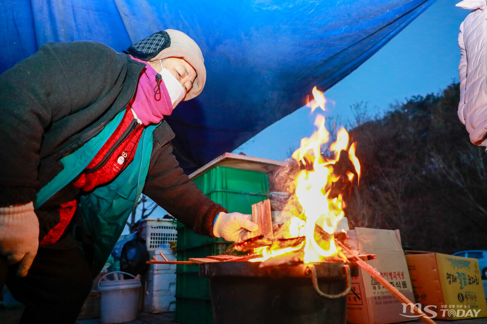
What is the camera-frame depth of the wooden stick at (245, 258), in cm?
152.1
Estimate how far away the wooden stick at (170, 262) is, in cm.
159.3
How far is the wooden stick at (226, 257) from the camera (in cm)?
165.9
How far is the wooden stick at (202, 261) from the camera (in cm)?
155.0
